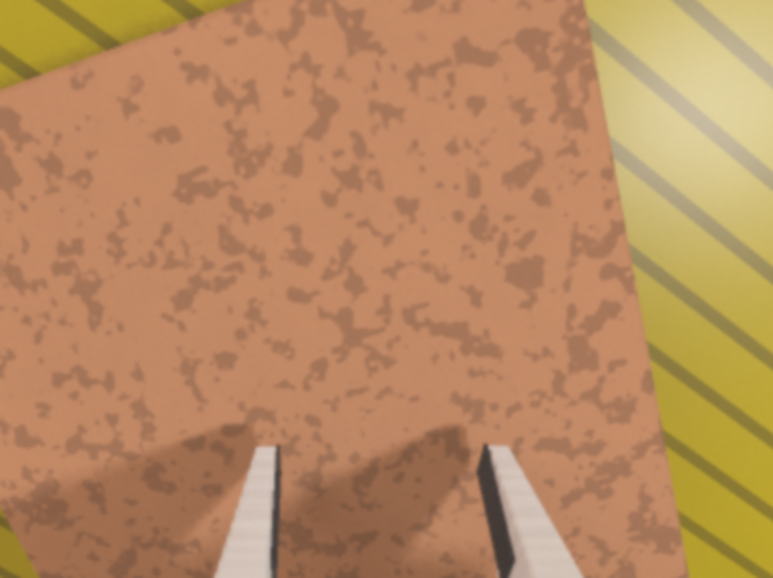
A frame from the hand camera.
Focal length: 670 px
Query: Side of the spot at pixel (x=80, y=421) with respect to the end effector: left or right?
Result: Left
Query: what's the side-to-side gap from the fingers to the box at (x=320, y=303)
Result: Left by 9 mm
Query: Please tell me the depth of the box at (x=320, y=303) as seen from the camera.
Result: About 102 mm
